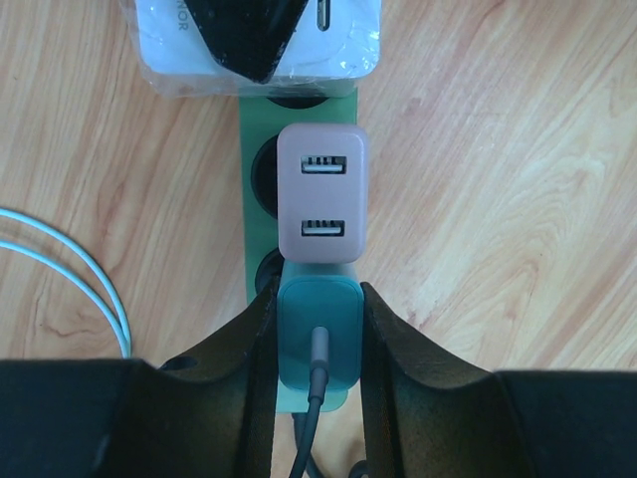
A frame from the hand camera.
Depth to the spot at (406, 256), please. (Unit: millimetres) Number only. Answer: 195
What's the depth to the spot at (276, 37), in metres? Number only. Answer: 0.076
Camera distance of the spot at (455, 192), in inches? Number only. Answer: 7.3
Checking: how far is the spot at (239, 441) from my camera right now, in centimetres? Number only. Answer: 7.3
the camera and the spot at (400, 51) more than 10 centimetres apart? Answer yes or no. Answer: Yes.
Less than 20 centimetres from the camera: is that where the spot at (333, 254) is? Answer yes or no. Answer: Yes.
